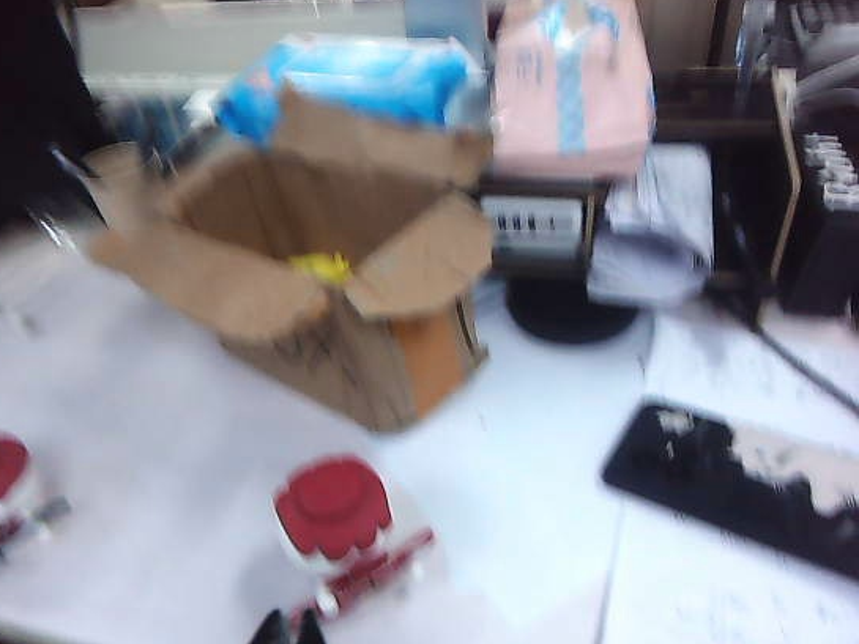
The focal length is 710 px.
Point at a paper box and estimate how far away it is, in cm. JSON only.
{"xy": [377, 347], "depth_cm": 44.3}
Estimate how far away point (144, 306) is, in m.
0.660
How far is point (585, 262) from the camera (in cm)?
54.3
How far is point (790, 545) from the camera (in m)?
0.390
